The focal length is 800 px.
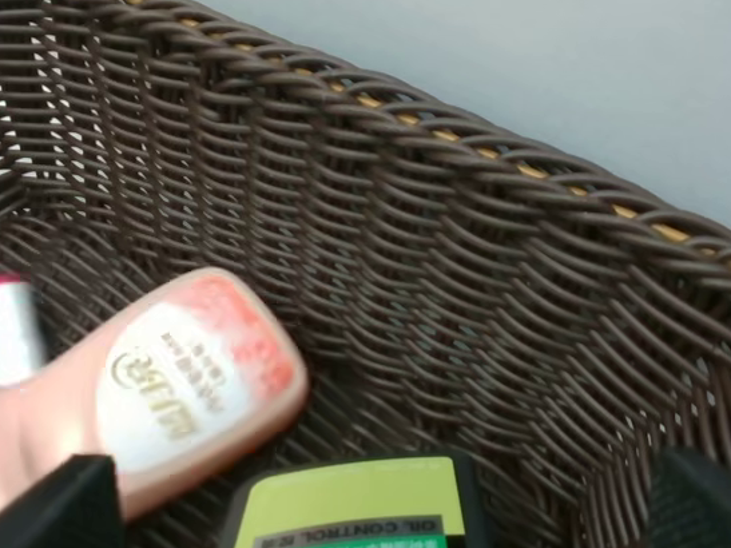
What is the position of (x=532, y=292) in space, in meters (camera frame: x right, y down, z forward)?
(0.043, 0.005, 0.208)

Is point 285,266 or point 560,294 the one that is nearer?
point 560,294

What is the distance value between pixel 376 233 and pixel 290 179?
30mm

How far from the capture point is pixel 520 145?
195 mm

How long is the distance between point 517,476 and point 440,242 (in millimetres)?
80

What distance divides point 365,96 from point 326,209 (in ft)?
0.12

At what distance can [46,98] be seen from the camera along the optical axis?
10.63 inches

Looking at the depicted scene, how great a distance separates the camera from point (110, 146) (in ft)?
0.88

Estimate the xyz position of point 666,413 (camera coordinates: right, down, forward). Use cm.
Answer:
(7.5, 3.5, 20.1)

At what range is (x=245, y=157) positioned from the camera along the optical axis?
0.779 ft

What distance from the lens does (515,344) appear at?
22.2 cm

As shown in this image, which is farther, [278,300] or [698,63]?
[278,300]

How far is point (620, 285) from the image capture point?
0.632ft

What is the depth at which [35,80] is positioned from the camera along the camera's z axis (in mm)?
266

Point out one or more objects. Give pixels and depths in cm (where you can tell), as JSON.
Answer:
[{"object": "marker", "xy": [6, 320], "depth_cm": 26.1}, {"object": "pink bottle", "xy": [136, 394]}, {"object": "dark green bottle", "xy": [350, 529]}]

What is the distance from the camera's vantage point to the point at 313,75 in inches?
8.33

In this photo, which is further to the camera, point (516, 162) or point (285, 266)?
point (285, 266)

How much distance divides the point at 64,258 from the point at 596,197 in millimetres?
190
